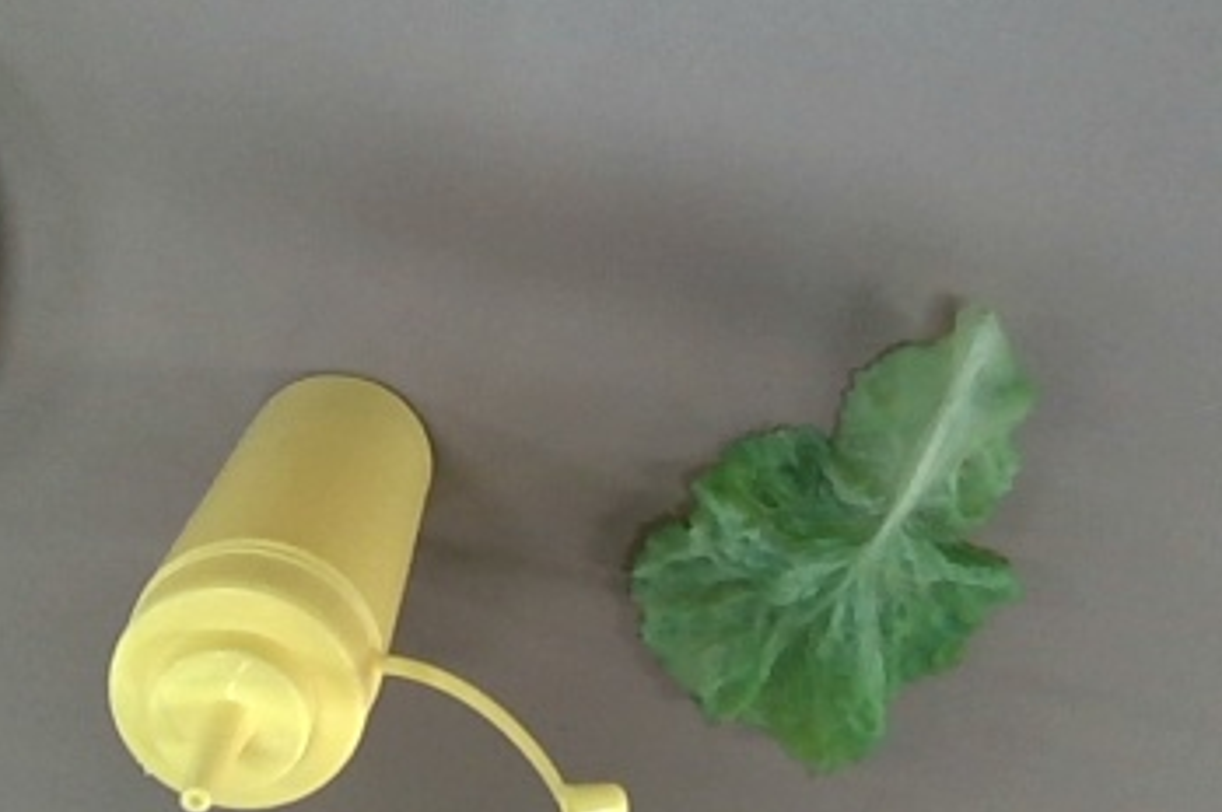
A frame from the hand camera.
1. Pushing the yellow bottle at [253, 659] over toward the leaf at [821, 579]: left or right, camera view?
right
2. Which side of the yellow bottle at [253, 659], left or right from the camera's view, is nearer to the leaf at [821, 579] for a hand to reach in?
right
3. If a depth cutoff kept only the closer of the leaf at [821, 579] and the yellow bottle at [253, 659], would the leaf at [821, 579] be kept?
no
